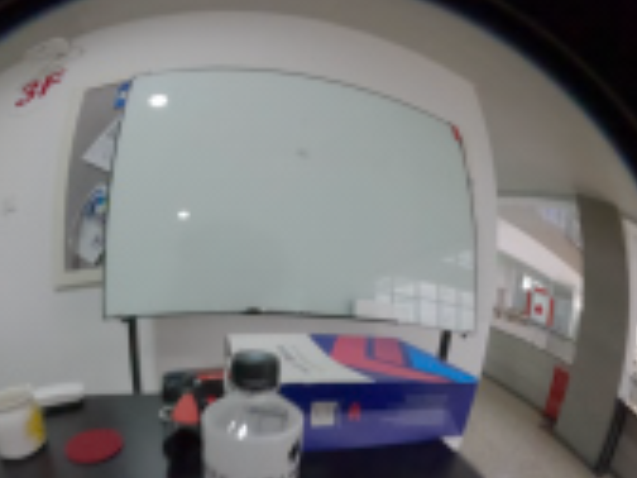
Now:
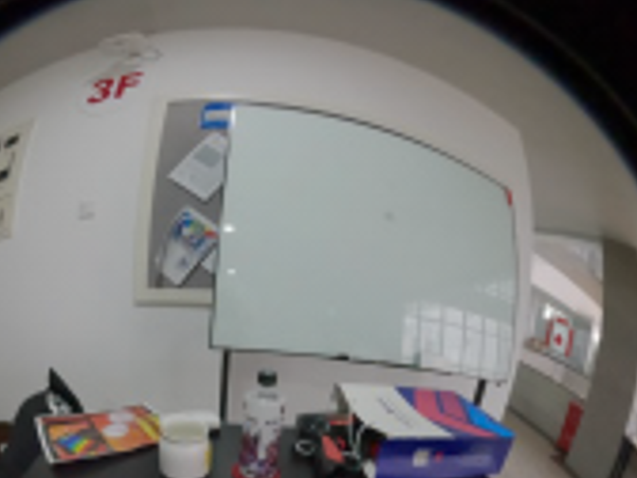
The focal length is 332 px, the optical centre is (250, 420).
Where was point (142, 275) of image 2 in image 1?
[59, 259]
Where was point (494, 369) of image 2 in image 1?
[456, 319]
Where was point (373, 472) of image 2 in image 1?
hidden
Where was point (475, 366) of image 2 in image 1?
[431, 315]
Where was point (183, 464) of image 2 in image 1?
[11, 439]
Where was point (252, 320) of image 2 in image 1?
[146, 282]
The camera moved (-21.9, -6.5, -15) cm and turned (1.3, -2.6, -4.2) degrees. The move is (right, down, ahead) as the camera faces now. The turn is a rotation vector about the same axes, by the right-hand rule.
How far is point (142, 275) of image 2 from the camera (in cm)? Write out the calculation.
Match in image 1: (59, 259)
Lens distortion: too large to triangulate
Depth by eye ≈ 126.1 cm
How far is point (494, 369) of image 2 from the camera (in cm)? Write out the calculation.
Match in image 1: (456, 319)
Lens distortion: too large to triangulate
Depth by eye ≈ 107.0 cm
